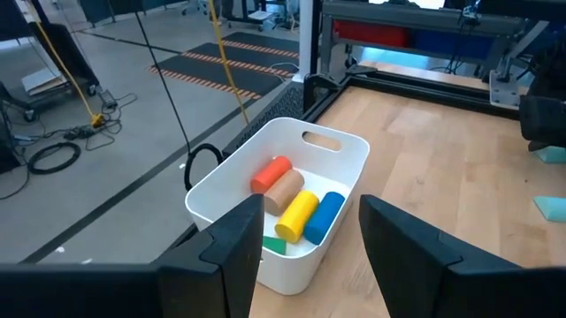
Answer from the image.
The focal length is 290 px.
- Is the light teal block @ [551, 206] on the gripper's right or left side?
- right
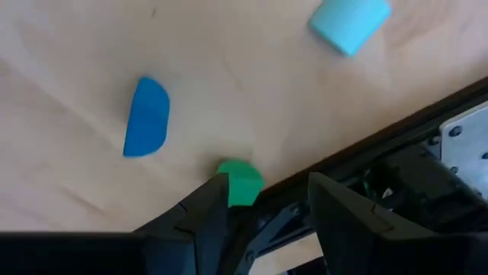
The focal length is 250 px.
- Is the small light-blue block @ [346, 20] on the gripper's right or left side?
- right
